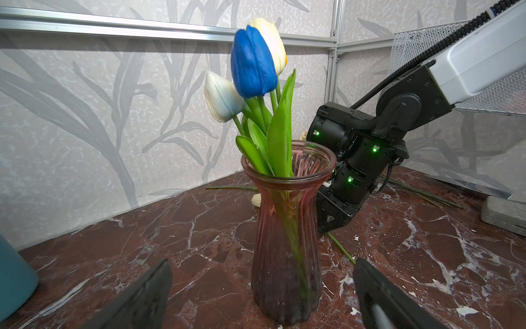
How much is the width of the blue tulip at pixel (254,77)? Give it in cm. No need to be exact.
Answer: About 3 cm.
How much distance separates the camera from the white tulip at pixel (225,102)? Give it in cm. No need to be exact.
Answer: About 17 cm.
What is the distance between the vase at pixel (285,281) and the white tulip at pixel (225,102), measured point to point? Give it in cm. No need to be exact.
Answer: About 20 cm.
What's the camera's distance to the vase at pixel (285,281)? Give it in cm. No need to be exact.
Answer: About 22 cm.
